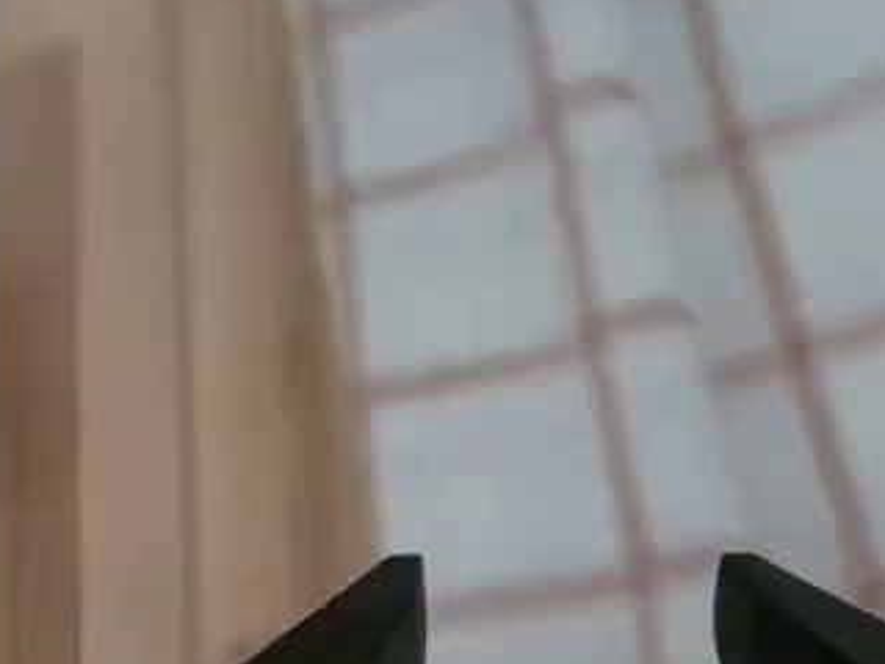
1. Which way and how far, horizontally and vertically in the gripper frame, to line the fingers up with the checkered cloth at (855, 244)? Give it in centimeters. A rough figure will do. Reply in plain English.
To line the gripper up with the checkered cloth at (855, 244) in its own frame, it should move 7 centimeters to the right and 3 centimeters up.
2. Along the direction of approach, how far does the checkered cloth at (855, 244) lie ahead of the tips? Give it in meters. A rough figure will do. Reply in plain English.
The approach depth from the fingertips to the checkered cloth at (855, 244) is about 0.12 meters.
